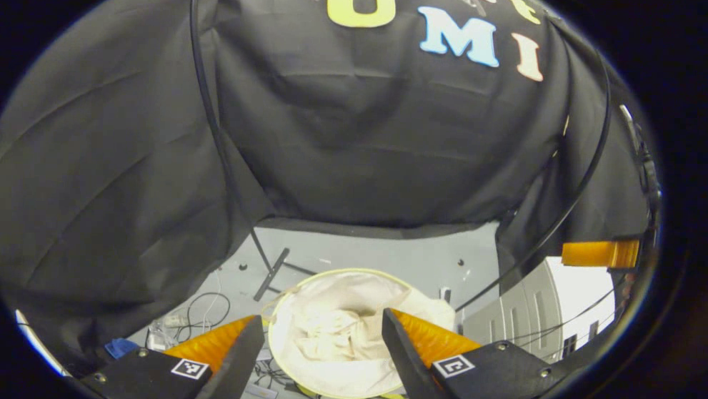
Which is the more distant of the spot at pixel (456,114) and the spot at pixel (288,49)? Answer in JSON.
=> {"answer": "spot at pixel (456,114)"}
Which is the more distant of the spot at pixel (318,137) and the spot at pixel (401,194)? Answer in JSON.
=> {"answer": "spot at pixel (401,194)"}
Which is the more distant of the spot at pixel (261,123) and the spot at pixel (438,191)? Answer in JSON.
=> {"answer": "spot at pixel (438,191)"}
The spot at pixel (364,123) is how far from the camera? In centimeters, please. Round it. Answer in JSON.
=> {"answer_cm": 48}
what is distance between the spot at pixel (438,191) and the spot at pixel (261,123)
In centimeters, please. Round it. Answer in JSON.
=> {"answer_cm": 51}
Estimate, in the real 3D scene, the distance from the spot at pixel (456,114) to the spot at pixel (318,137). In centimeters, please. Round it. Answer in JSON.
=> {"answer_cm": 33}
